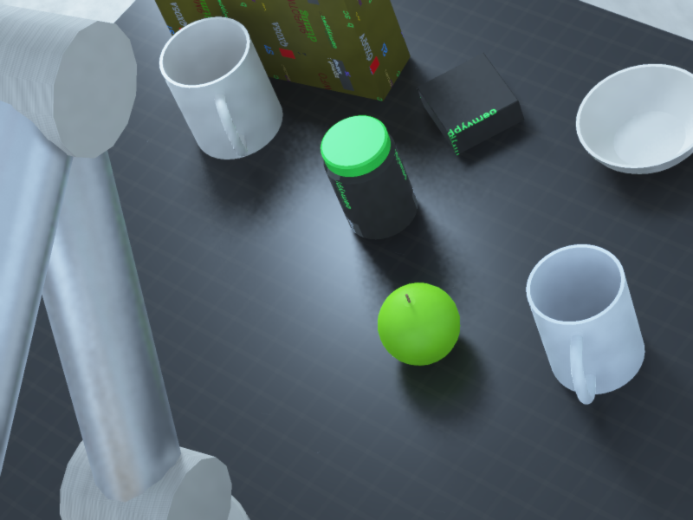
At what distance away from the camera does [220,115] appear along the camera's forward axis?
1859mm

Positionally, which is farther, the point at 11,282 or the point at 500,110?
the point at 500,110

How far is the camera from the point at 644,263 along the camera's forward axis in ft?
5.67

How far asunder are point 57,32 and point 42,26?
14mm

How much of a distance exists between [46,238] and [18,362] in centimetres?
8.5

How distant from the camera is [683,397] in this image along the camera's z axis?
64.31 inches

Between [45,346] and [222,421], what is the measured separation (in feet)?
0.70

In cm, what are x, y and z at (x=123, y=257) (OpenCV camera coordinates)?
(-16.0, -0.2, 142.4)

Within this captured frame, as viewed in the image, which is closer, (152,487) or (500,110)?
(152,487)

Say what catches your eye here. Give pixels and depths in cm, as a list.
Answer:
- mug (596, 340): 160.0 cm
- bowl (639, 119): 182.4 cm

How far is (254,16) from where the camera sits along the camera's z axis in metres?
1.92

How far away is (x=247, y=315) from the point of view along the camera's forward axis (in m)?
1.82

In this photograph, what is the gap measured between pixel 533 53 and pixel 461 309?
30.5 centimetres

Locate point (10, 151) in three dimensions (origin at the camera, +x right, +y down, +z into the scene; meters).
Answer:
(-0.221, -0.072, 1.303)

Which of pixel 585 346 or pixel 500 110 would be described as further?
pixel 500 110

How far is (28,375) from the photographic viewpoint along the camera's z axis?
1.84 meters

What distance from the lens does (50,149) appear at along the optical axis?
4.313 feet

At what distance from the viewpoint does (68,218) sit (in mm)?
1380
